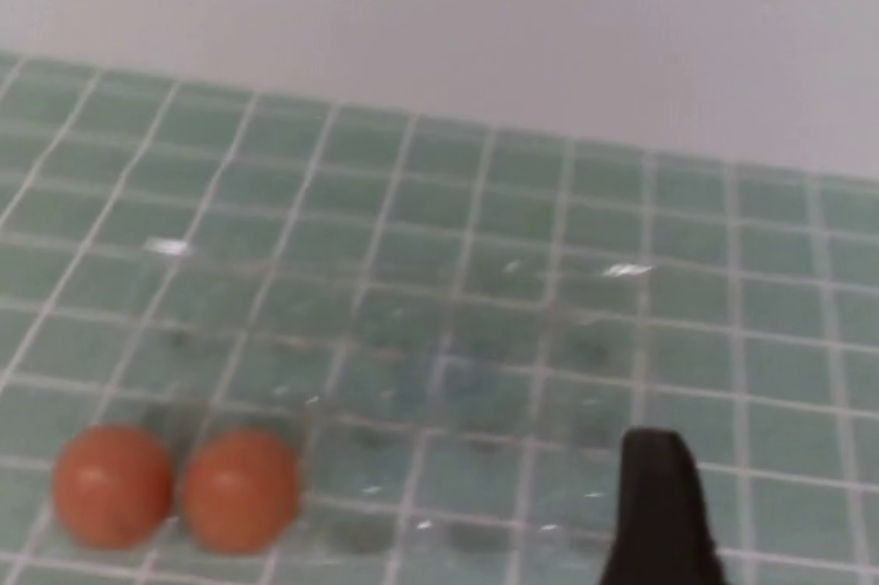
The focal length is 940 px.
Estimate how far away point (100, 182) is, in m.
0.489
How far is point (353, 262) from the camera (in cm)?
46.7
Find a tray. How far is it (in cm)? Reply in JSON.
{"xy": [469, 367], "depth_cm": 43.3}
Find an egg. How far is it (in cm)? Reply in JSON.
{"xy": [238, 487], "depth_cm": 35.0}
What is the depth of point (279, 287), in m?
0.453
